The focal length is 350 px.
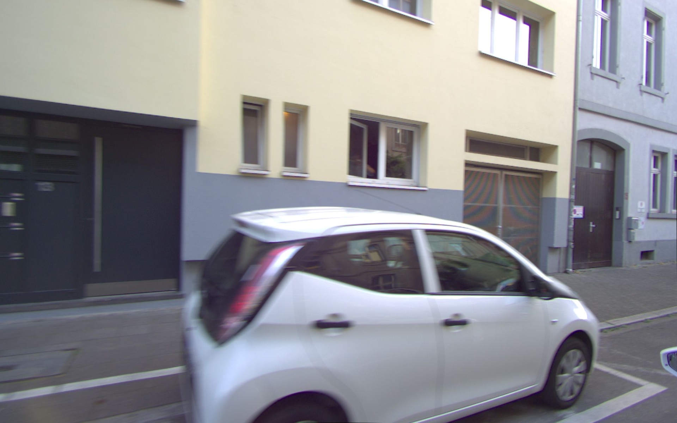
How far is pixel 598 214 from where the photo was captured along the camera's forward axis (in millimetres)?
9923

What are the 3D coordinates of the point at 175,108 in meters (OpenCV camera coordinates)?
(-2.06, -1.26, 4.32)

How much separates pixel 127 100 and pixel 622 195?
1205 centimetres

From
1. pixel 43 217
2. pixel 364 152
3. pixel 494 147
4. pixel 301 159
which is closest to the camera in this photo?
pixel 43 217

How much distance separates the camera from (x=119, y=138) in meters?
4.43

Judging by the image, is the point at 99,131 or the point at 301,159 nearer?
the point at 99,131

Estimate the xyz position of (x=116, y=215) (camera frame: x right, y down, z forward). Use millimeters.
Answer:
(-2869, 25, 4433)

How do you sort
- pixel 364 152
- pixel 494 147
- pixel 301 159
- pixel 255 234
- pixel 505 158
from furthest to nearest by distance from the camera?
pixel 494 147
pixel 505 158
pixel 364 152
pixel 301 159
pixel 255 234

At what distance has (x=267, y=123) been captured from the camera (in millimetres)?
5075

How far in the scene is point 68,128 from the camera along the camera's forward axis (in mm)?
4416

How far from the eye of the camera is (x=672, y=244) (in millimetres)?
11427

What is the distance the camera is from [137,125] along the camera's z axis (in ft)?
14.7

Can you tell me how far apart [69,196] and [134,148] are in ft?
3.00

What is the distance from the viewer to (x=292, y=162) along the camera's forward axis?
5597 mm

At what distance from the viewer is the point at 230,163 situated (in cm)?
483

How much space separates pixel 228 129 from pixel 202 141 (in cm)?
39

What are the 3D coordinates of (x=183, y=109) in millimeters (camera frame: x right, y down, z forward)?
(-1978, -1262, 4357)

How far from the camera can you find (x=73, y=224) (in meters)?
4.26

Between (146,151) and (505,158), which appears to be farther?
(505,158)

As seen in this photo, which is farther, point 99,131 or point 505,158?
point 505,158

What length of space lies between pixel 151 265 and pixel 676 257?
15.4 m

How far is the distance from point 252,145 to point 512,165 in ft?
17.9

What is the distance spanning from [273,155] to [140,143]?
1.74 m
